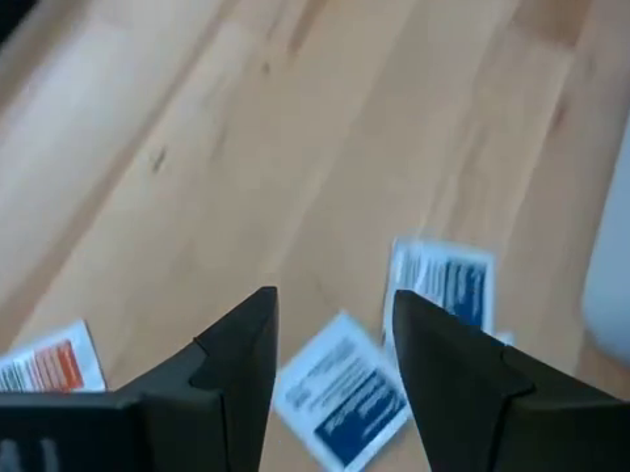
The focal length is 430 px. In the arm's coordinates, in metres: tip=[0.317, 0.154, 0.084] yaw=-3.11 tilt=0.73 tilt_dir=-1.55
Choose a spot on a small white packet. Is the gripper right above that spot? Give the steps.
Small white packet: at (341, 405)
Where the gripper would land: (327, 353)
Error right in the picture ≈ 0.006 m
Error up in the picture ≈ -0.022 m
Picture right, in the arm's axes = (cos(yaw), sin(yaw)) = (cos(-3.11), sin(-3.11)) = (-1.000, -0.032)
Picture up, in the arm's axes = (-sin(yaw), cos(yaw)) = (0.032, -1.000)
Move = error right × picture right + error up × picture up = 0.006 × (-1.000, -0.032) + (-0.022) × (0.032, -1.000) = (-0.007, 0.022) m
Target = tip + move = (0.317, 0.154) + (-0.007, 0.022) = (0.310, 0.176) m
Distance to move = √((-0.007)² + 0.022²) = 0.023 m
Lined up (within 0.02 m)? 0.023 ≥ 0.02, so no
